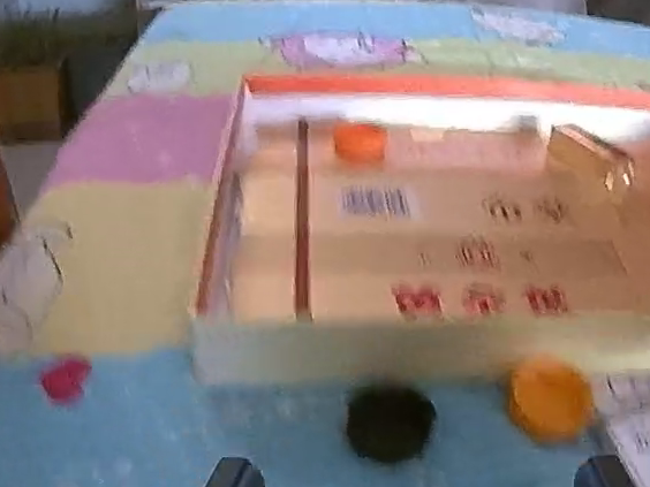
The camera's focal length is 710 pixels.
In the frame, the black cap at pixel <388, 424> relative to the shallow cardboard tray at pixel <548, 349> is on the left.
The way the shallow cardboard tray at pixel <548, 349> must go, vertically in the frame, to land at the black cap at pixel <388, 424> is down.
